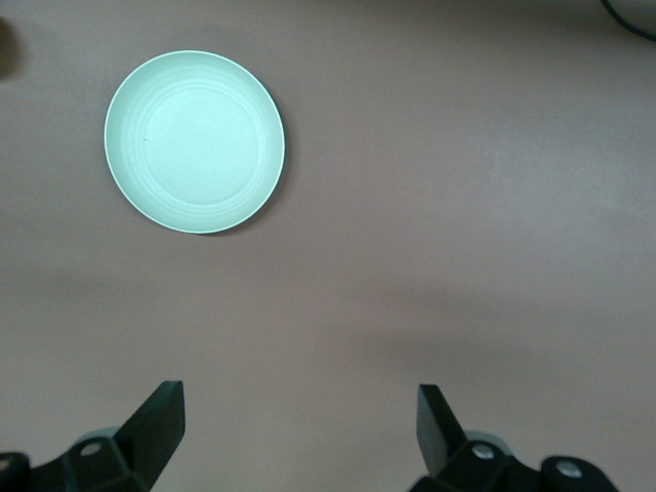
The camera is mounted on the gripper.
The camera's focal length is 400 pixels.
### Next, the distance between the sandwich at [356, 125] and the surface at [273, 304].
I don't see the sandwich anywhere in the frame.

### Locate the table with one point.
[298, 421]

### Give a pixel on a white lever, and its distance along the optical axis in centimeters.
I can't find the white lever in this picture.

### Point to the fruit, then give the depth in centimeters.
I can't see the fruit here.

